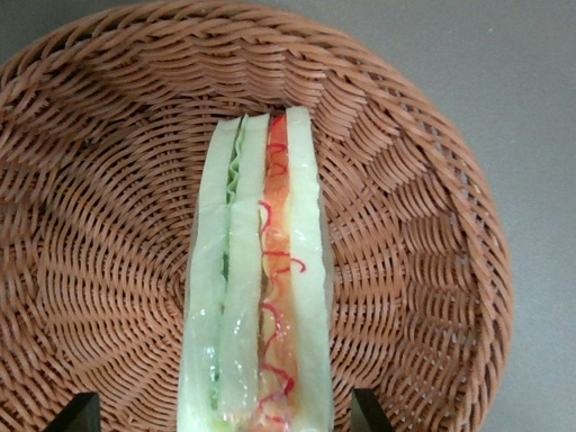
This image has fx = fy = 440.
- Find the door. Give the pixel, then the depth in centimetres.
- no door visible
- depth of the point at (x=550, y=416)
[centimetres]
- 27.0 centimetres
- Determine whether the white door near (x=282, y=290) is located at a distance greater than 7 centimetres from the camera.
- not visible
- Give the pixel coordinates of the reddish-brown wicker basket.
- (x=48, y=230)
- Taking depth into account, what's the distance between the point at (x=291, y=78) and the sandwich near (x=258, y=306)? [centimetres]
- 10.7 centimetres
